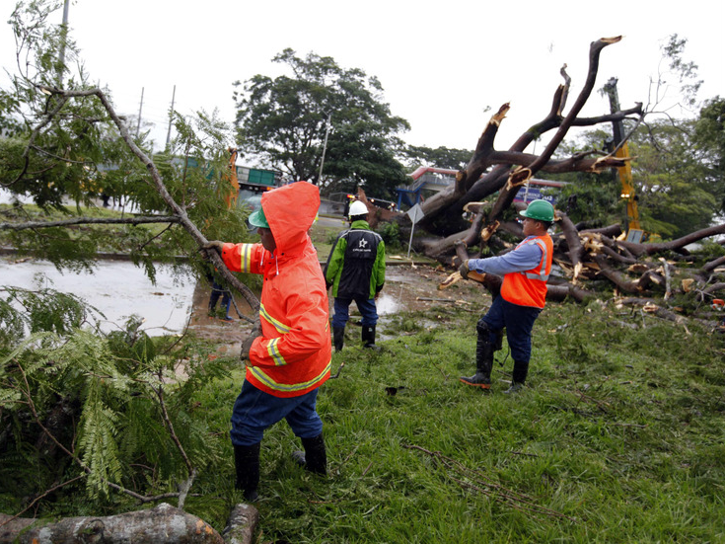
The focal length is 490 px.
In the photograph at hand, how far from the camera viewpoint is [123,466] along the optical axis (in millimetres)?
2270

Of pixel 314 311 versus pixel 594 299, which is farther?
pixel 594 299

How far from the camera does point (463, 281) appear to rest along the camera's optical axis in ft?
46.0

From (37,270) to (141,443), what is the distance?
7977 mm

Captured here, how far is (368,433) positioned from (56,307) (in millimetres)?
2302

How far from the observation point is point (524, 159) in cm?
1272

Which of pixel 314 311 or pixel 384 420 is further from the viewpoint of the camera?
pixel 384 420

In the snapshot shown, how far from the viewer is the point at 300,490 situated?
2.93 meters

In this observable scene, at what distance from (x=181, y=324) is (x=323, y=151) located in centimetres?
3029

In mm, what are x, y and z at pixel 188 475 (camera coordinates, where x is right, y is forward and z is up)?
(-914, 2486, -1069)

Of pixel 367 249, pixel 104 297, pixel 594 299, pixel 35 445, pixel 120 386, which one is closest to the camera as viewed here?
pixel 120 386

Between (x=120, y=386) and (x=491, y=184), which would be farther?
(x=491, y=184)

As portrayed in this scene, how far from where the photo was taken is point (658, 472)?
355cm

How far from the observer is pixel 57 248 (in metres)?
3.67

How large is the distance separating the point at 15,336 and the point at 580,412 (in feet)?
14.3

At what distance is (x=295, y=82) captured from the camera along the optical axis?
120ft

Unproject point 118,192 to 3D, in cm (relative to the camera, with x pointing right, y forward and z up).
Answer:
(-192, 368, 63)

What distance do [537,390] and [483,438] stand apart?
1.37 meters

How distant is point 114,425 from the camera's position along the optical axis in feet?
7.18

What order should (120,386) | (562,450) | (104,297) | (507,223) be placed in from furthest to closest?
(507,223)
(104,297)
(562,450)
(120,386)

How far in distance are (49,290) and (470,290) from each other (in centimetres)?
1081

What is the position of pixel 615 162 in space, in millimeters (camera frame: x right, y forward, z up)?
(5377, 10935, 2350)

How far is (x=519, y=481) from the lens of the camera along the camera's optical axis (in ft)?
10.6
